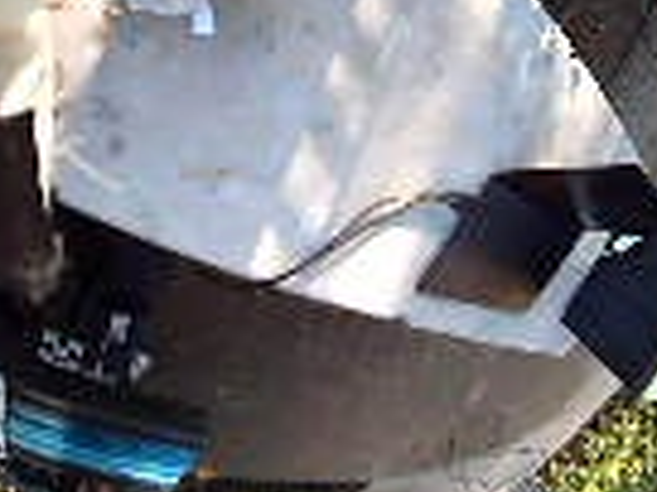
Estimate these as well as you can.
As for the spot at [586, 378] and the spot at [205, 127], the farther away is the spot at [586, 378].
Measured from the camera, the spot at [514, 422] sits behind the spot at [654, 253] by 173 centimeters.
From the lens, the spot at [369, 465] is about 201 centimeters away.
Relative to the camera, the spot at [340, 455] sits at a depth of 185 centimeters.
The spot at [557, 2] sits 88 centimeters from the camera.
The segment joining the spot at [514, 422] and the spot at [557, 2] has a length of 266 centimeters.
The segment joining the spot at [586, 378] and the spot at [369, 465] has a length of 190 centimeters.
